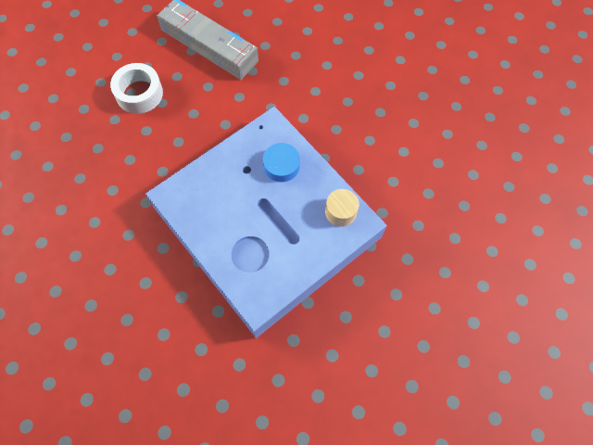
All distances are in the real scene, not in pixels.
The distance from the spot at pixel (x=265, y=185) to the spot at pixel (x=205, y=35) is 18.5 centimetres.
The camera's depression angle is 68°.
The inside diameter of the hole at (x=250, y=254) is 3.2 centimetres.
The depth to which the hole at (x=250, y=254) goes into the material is 0.4 centimetres.
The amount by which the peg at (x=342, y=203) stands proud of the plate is 1.8 centimetres.
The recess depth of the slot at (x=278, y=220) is 0.8 centimetres.
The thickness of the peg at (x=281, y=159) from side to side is 3.3 centimetres.
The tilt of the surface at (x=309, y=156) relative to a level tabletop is 0°.
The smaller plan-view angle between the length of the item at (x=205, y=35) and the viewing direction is 55°.
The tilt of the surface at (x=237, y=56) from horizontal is 0°.
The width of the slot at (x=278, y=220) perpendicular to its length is 1.1 centimetres.
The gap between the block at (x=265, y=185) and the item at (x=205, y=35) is 6.2 centimetres.
